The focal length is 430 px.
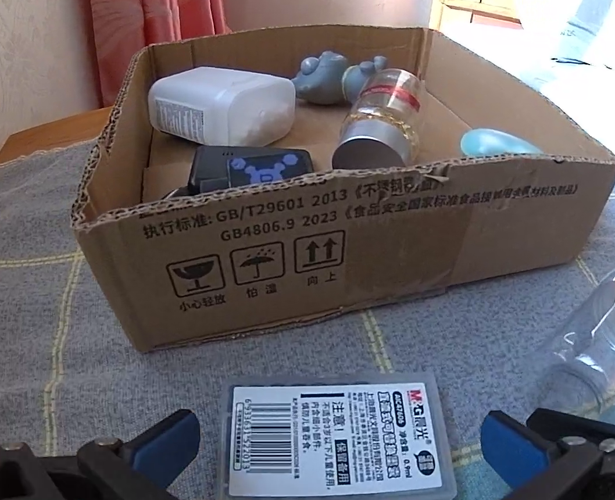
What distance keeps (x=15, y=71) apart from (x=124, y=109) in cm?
33.8

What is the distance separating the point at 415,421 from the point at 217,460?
7.9cm

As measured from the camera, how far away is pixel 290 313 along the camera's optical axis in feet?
0.617

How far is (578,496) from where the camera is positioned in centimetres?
6.6

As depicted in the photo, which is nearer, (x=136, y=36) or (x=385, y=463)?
(x=385, y=463)

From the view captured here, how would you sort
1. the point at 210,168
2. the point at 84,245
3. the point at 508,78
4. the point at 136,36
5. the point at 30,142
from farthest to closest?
the point at 136,36 → the point at 30,142 → the point at 508,78 → the point at 210,168 → the point at 84,245

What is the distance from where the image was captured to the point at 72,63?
0.608 metres

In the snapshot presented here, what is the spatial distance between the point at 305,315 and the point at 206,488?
0.087 metres

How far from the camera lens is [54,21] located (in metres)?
0.509

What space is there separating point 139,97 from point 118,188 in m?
0.110

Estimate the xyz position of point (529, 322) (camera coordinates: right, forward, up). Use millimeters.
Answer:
(114, 199, -35)

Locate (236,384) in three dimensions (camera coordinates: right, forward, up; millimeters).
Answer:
(-29, 170, -54)

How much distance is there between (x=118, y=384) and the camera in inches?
6.75

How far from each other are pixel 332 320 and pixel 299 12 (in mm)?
1303

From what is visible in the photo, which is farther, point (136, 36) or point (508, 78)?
point (136, 36)

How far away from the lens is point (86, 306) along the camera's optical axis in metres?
0.204

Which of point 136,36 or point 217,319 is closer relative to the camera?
point 217,319

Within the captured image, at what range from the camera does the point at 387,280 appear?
191 millimetres

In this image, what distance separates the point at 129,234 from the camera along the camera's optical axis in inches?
5.40

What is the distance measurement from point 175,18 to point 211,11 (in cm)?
20.3

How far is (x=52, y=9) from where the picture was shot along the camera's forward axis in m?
0.489

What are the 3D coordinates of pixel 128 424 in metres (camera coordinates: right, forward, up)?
(-0.076, 0.160, -0.070)

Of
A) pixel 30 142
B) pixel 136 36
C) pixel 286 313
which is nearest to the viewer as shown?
pixel 286 313
